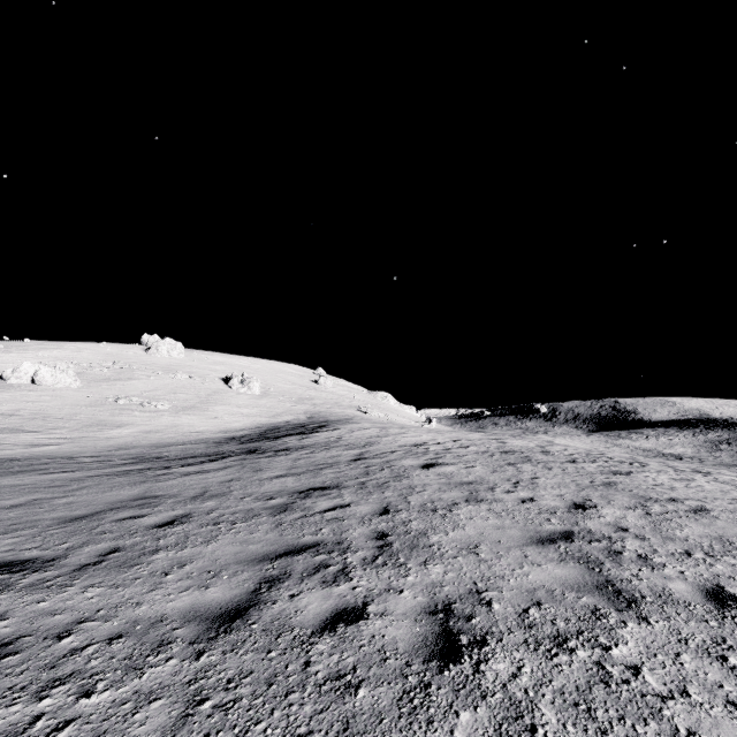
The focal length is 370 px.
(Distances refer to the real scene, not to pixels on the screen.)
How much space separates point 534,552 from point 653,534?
2.49 metres

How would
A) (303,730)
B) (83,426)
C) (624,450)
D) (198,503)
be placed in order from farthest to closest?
(624,450)
(83,426)
(198,503)
(303,730)

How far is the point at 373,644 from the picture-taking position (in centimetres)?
323

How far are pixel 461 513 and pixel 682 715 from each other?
15.3ft

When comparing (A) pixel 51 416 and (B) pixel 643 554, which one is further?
(A) pixel 51 416

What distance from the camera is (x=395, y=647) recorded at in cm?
318

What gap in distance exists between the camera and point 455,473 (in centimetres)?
1117

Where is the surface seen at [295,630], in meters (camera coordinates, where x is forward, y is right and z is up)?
(3.47, -0.69, -2.47)

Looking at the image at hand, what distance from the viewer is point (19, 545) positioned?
592 centimetres

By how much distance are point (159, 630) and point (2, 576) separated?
9.95 feet

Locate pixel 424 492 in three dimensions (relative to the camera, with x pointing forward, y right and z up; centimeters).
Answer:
(880, 133, -296)

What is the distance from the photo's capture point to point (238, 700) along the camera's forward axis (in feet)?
8.66

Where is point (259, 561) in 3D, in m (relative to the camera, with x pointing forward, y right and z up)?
(5.08, -1.50, -2.66)

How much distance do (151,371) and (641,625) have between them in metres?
66.2

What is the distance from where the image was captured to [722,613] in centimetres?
371

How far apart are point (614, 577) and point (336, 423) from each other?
110 feet

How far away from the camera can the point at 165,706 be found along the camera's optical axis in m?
2.60

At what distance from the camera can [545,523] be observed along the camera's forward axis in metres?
6.51

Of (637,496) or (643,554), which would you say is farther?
(637,496)

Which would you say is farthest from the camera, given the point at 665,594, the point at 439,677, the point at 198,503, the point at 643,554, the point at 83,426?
the point at 83,426

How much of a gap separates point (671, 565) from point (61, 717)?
6.51m

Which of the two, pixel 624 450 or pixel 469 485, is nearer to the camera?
pixel 469 485

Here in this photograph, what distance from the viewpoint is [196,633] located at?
346cm
